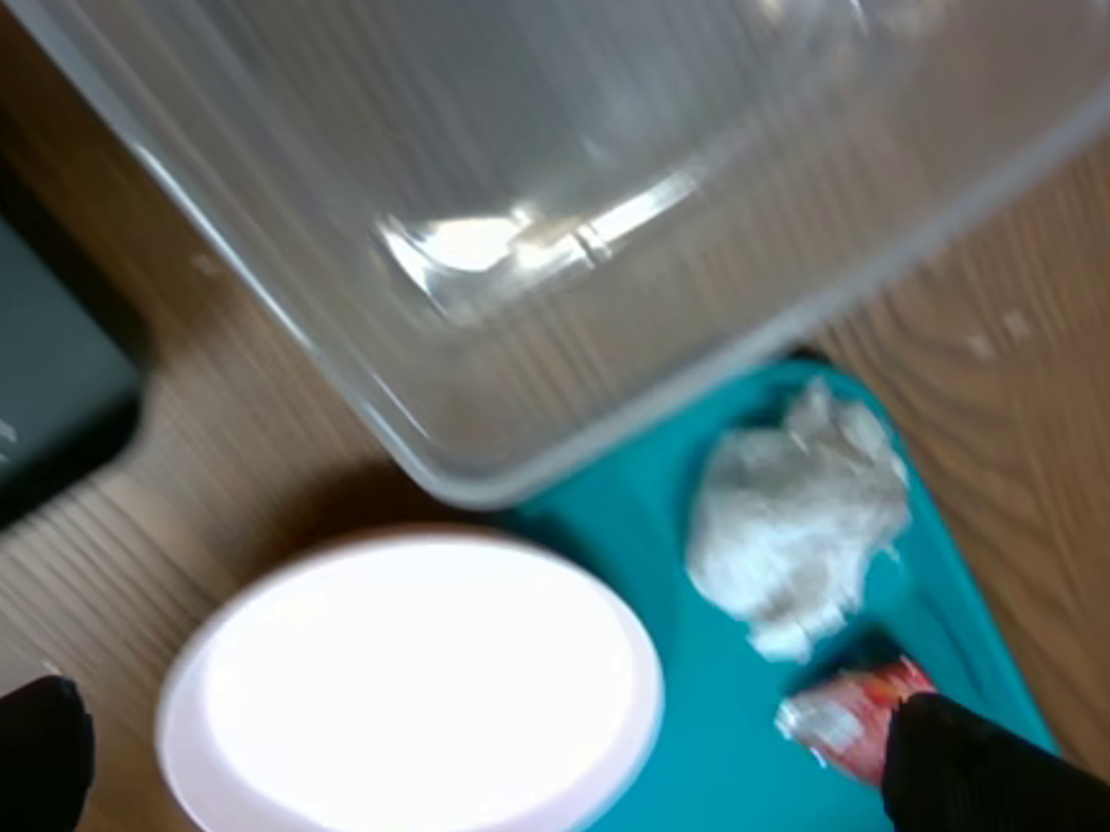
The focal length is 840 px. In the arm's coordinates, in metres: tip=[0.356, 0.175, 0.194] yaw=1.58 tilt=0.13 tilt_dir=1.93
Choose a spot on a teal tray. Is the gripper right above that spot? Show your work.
Teal tray: at (736, 815)
Going straight down, the gripper lands at: (417, 289)
Offset right in the picture ≈ 0.146 m
Offset up in the picture ≈ -0.256 m
Picture right, in the arm's axes = (cos(yaw), sin(yaw)) = (cos(1.58), sin(1.58)) = (-0.009, 1.000)
Picture up, in the arm's axes = (-sin(yaw), cos(yaw)) = (-1.000, -0.009)
Move = offset right × picture right + offset up × picture up = 0.146 × (-0.009, 1.000) + (-0.256) × (-1.000, -0.009) = (0.255, 0.148) m
New position = tip + move = (0.356, 0.175) + (0.255, 0.148) = (0.611, 0.323) m
Length of the move = √(0.255² + 0.148²) = 0.295 m
Lined up (within 0.02 m)? 0.295 ≥ 0.02, so no
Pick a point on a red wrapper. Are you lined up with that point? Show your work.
Red wrapper: at (833, 717)
Going straight down, the gripper lands at: (417, 289)
Offset right in the picture ≈ 0.176 m
Offset up in the picture ≈ -0.189 m
Picture right, in the arm's axes = (cos(yaw), sin(yaw)) = (cos(1.58), sin(1.58)) = (-0.009, 1.000)
Picture up, in the arm's axes = (-sin(yaw), cos(yaw)) = (-1.000, -0.009)
Move = offset right × picture right + offset up × picture up = 0.176 × (-0.009, 1.000) + (-0.189) × (-1.000, -0.009) = (0.187, 0.178) m
New position = tip + move = (0.356, 0.175) + (0.187, 0.178) = (0.543, 0.353) m
Length of the move = √(0.187² + 0.178²) = 0.258 m
Lined up (within 0.02 m)? 0.258 ≥ 0.02, so no
